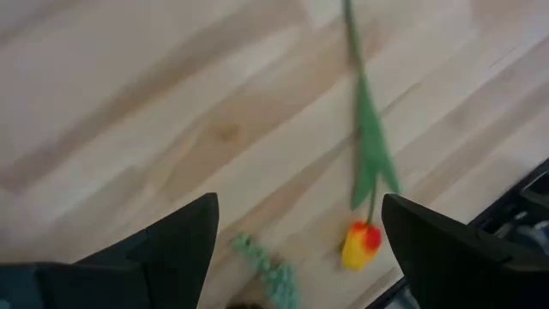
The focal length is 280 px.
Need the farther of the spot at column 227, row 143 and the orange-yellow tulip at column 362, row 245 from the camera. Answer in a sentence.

Of the pair the spot at column 227, row 143 and the orange-yellow tulip at column 362, row 245, the one farther out is the orange-yellow tulip at column 362, row 245.

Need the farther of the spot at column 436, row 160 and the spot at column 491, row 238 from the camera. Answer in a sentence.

Of the pair the spot at column 436, row 160 and the spot at column 491, row 238, the one farther out is the spot at column 436, row 160.

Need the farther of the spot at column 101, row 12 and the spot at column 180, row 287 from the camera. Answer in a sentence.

Of the pair the spot at column 101, row 12 and the spot at column 180, row 287, the one farther out is the spot at column 101, row 12.

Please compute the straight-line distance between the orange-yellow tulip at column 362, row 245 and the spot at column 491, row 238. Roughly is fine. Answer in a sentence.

distance from the orange-yellow tulip at column 362, row 245 to the spot at column 491, row 238 is roughly 25 cm

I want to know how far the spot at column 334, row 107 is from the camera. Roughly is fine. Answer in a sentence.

The estimated depth of the spot at column 334, row 107 from the camera is 26 cm.

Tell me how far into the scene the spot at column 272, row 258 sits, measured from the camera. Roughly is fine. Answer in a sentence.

The spot at column 272, row 258 has a depth from the camera of 28 cm.

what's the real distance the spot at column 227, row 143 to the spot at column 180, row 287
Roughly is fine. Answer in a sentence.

The segment joining the spot at column 227, row 143 and the spot at column 180, row 287 has a length of 16 cm.

